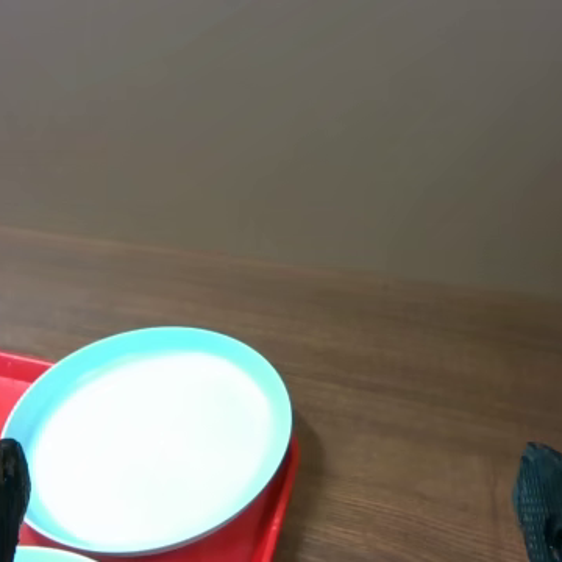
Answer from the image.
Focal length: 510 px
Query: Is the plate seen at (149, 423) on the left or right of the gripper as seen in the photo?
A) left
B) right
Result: A
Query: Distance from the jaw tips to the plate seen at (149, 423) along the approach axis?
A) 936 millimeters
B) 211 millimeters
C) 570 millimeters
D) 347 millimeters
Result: B
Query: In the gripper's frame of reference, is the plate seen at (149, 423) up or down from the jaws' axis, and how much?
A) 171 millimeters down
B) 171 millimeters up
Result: A
